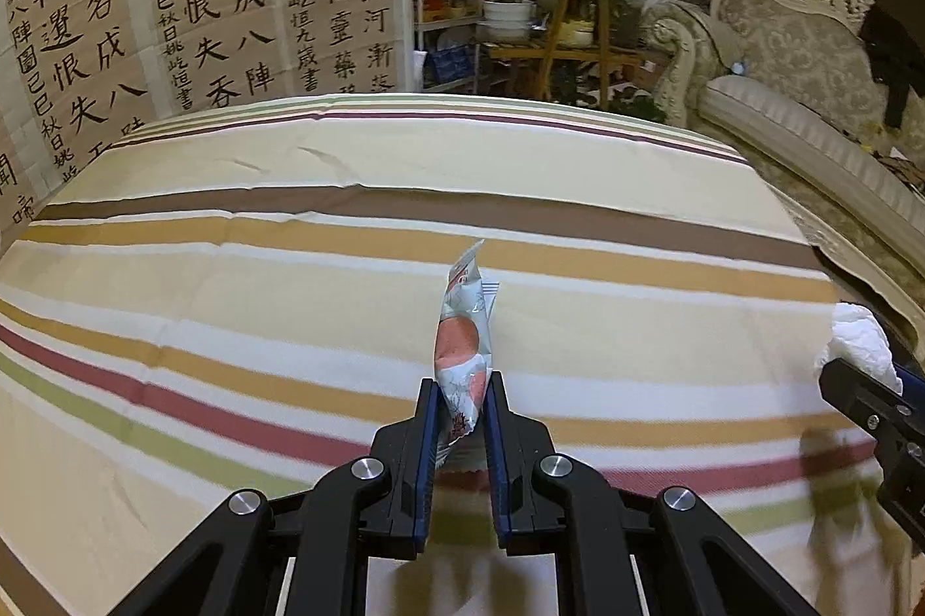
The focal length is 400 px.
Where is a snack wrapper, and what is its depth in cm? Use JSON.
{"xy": [460, 355], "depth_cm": 11.7}
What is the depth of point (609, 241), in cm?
21.7
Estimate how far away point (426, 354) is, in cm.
16.5
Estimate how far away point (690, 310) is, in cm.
18.3
